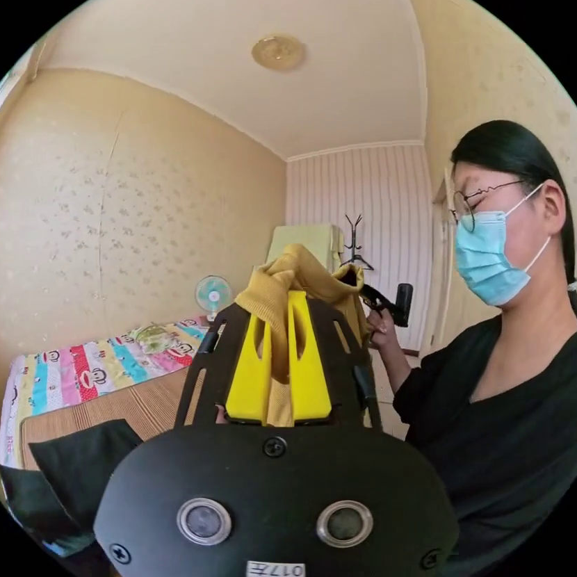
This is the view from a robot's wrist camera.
From where the picture was taken, the surface at (315, 242) is about 9 ft away.
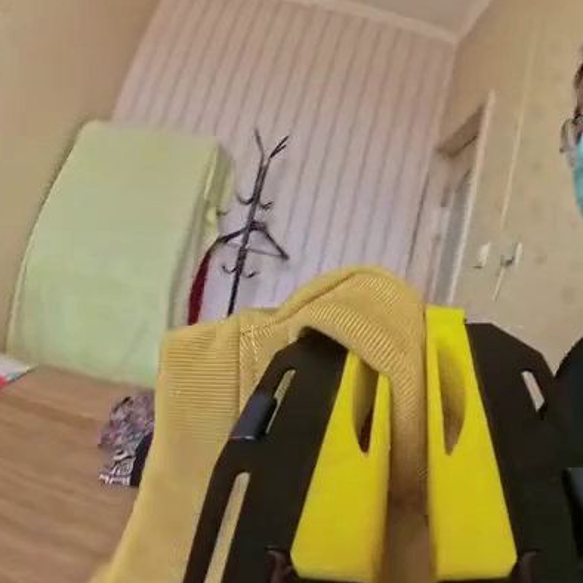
From where the picture was taken, the surface at (193, 221) is about 8 ft away.
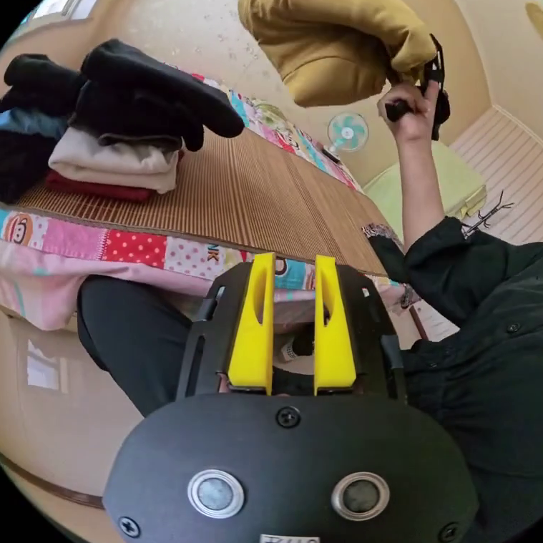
From where the picture was taken, the surface at (222, 154) is about 2 ft away.
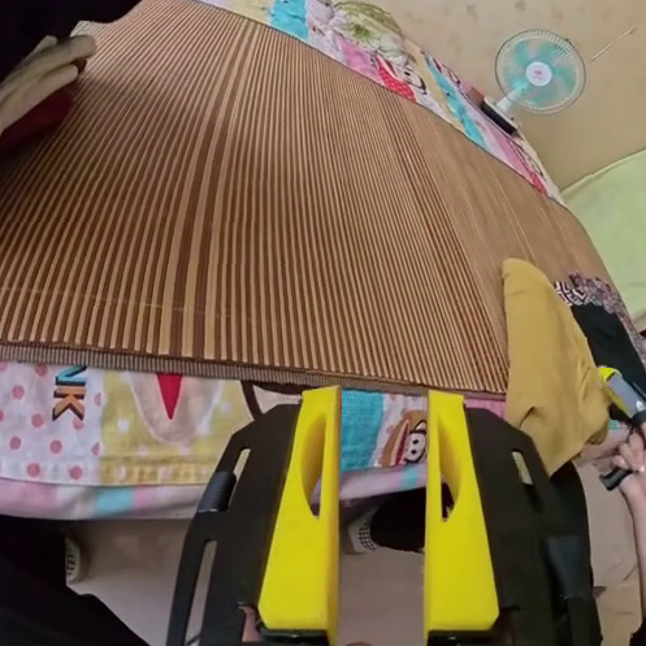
From where the picture was taken, the surface at (628, 203) is about 6 ft away.
